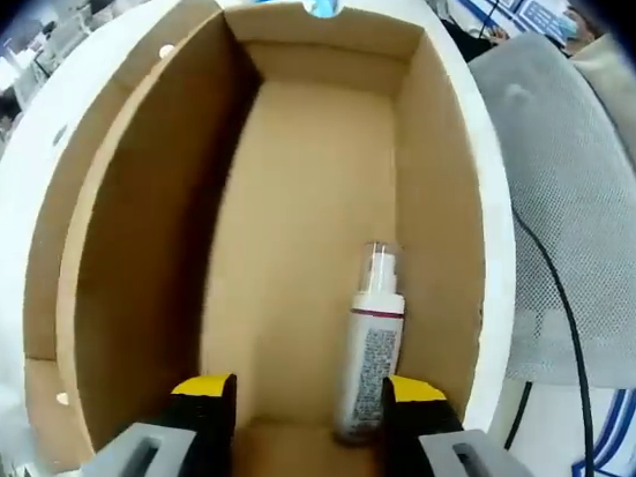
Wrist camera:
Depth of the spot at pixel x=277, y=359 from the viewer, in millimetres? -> 138 mm.
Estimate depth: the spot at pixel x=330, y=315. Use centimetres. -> 14.7 cm.
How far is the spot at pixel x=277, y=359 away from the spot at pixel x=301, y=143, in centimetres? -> 15.5 cm.
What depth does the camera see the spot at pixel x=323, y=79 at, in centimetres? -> 18.9 cm.
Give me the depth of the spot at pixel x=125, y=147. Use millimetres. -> 80 mm.
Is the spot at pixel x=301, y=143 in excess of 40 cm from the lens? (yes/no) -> No.
